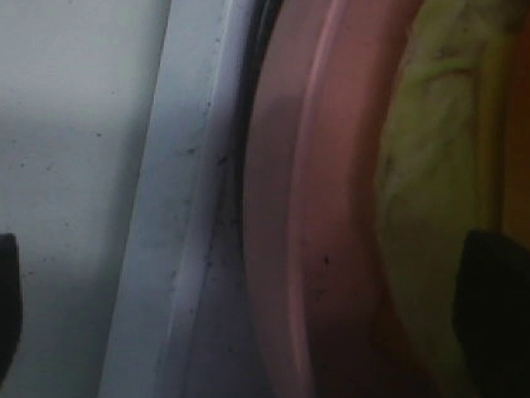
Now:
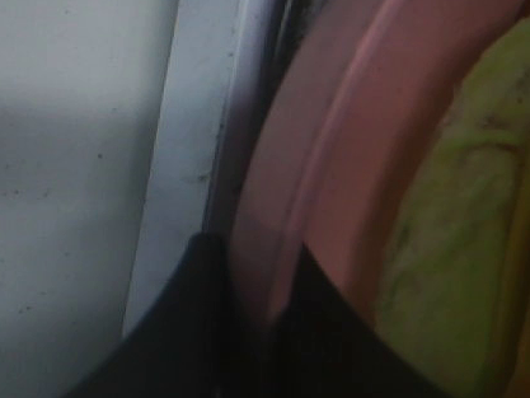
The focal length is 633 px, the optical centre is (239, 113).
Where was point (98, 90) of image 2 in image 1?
[98, 75]
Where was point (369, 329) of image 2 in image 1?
on the gripper
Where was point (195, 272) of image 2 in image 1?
on the gripper
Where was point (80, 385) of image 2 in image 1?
on the gripper
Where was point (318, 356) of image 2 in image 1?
on the gripper
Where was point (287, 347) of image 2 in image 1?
on the gripper
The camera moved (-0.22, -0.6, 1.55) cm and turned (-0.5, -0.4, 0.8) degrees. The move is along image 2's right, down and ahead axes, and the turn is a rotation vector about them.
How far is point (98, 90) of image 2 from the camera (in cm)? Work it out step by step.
In image 1: (98, 75)
Lens distortion: small
With the camera's turn undone = (98, 75) rotated by (0.5, 0.4, -0.8) degrees = (102, 71)
Parallax in y = 71 - 90 = -19 px
Pixels from centre = 71 - 113 = -42 px
Depth = (focal length * move down - pixels from centre * move ahead) / parallax = (633 * (-0.6) - (-42) * 1.55) / (-19) = (-379.8 - (-65.1)) / (-19) = -314.7 / (-19) = 16.6 cm
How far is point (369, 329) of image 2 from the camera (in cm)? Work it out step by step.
In image 1: it moves with the camera, so can't triangulate
Depth: about 8.3 cm
